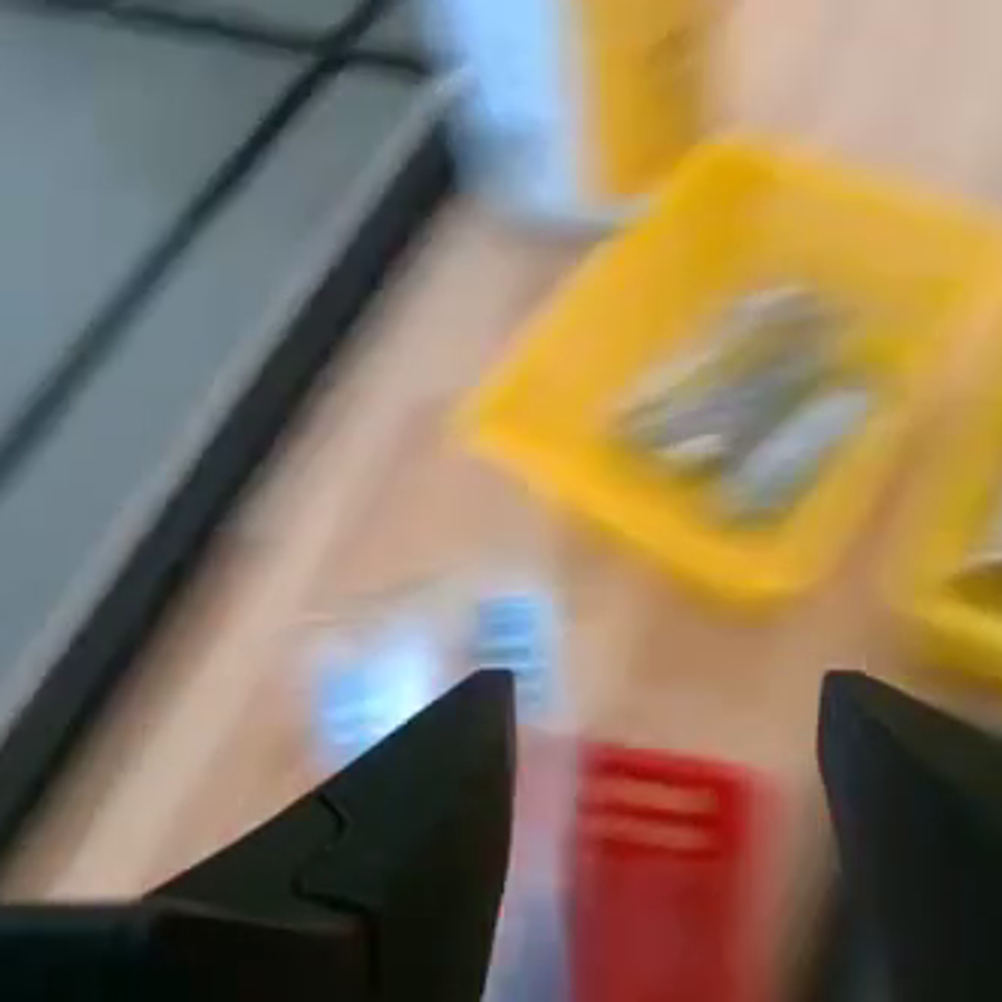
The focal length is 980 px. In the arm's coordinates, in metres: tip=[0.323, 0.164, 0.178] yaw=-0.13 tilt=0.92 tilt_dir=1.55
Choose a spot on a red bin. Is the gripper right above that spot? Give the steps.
Red bin: at (662, 861)
Where the gripper would land: (724, 968)
Gap right in the picture ≈ -0.013 m
Gap up in the picture ≈ 0.025 m
Picture right, in the arm's axes = (cos(yaw), sin(yaw)) = (cos(-0.13), sin(-0.13)) = (0.992, -0.130)
Picture up, in the arm's axes = (-sin(yaw), cos(yaw)) = (0.130, 0.992)
Move = gap right * picture right + gap up * picture up = -0.013 * (0.992, -0.130) + 0.025 * (0.130, 0.992) = (-0.010, 0.026) m
Goal = tip + move = (0.323, 0.164) + (-0.010, 0.026) = (0.313, 0.190) m
Length of the move = sqrt((-0.010)^2 + 0.026^2) = 0.028 m
Lined up (within 0.02 m)? 0.028 >= 0.02, so no
